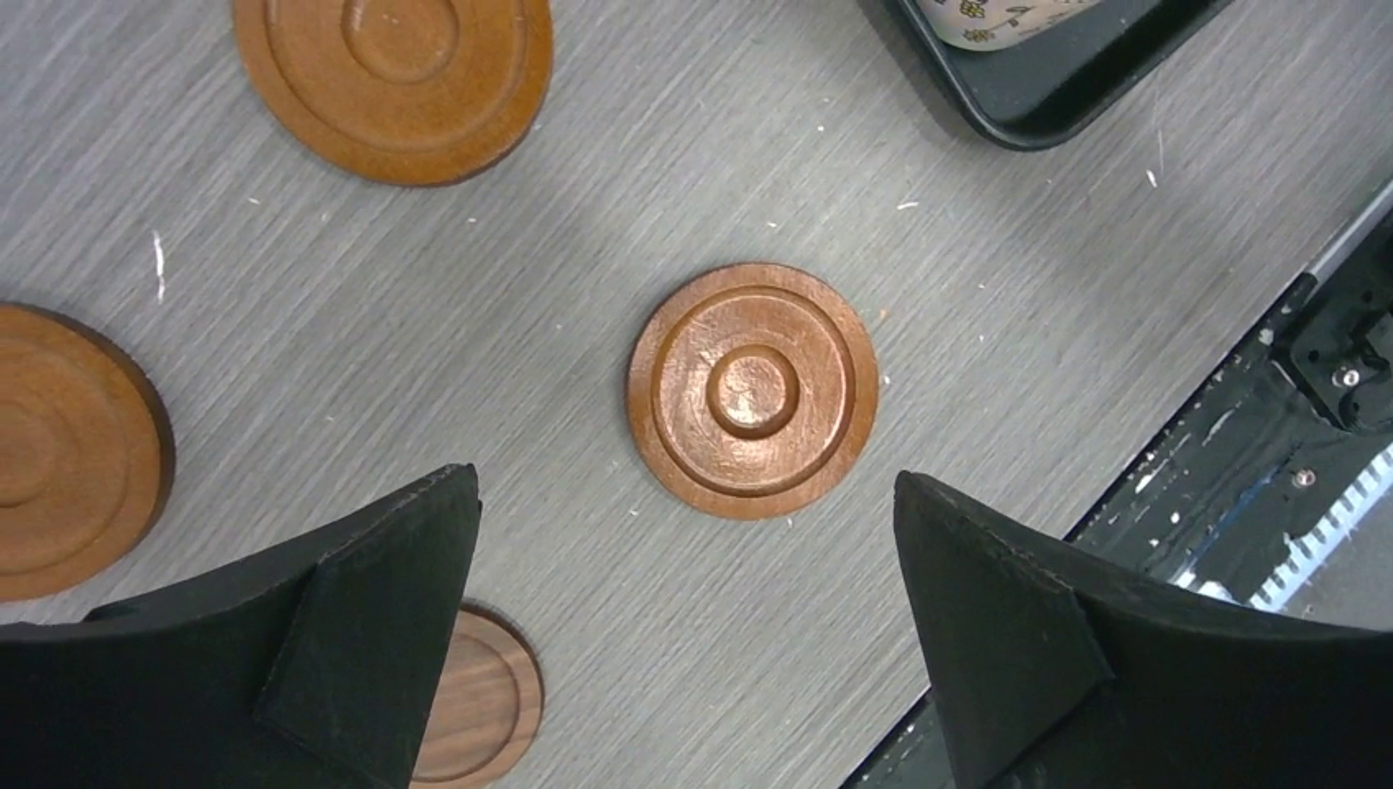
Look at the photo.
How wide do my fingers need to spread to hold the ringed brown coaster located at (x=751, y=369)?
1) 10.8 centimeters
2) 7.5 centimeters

1) 10.8 centimeters

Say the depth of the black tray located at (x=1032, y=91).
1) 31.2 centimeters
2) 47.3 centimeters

1) 31.2 centimeters

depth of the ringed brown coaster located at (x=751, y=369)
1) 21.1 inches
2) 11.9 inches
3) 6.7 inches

2) 11.9 inches

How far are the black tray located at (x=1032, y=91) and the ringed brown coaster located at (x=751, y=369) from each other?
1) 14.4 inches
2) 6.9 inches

2) 6.9 inches

